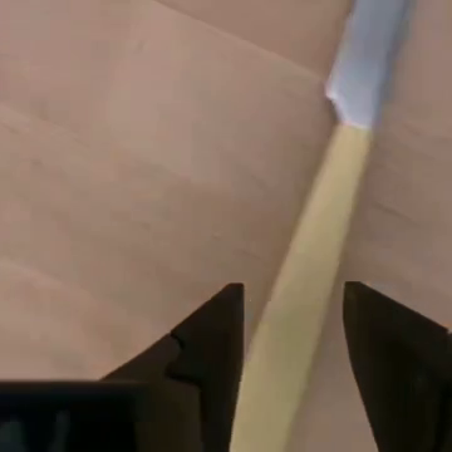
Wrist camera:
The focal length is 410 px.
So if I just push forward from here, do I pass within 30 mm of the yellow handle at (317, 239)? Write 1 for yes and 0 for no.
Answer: 1
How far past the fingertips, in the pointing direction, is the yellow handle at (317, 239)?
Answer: approximately 25 mm
